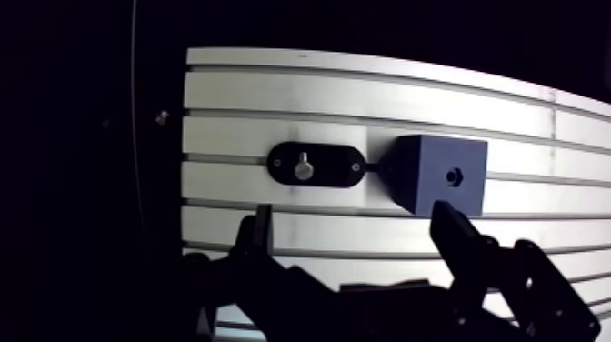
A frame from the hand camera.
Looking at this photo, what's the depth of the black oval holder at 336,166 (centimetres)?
Approximately 36.1 centimetres.
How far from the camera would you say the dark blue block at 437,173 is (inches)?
Approximately 11.9 inches.
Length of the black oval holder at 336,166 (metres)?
Approximately 0.108 metres.
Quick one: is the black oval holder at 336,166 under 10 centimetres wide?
Yes.
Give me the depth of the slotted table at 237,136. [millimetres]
Approximately 371 millimetres.
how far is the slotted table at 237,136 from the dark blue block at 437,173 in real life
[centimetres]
Approximately 20.8 centimetres.
